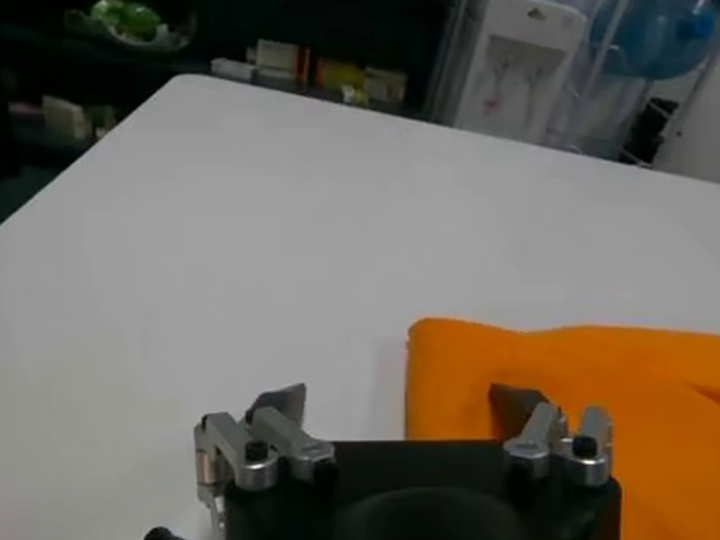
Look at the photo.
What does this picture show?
It shows an open two-fingered gripper over a white table with orange fabric on the right.
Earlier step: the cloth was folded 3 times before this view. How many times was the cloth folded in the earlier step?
3 times
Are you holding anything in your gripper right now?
No, my jaws are open with nothing gripped between them, though the right one is over or against the orange fabric.
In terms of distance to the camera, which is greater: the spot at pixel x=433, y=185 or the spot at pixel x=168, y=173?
the spot at pixel x=433, y=185
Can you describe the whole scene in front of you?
A white tabletop fills most of the view, with a piece of orange fabric lying on its right side near my open gripper. Beyond the table there are dark shelves with small boxes and a bowl-like container of something green. At the upper right is what looks like a white water dispenser with a blue bottle beside it.
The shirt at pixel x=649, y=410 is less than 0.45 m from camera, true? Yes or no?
yes
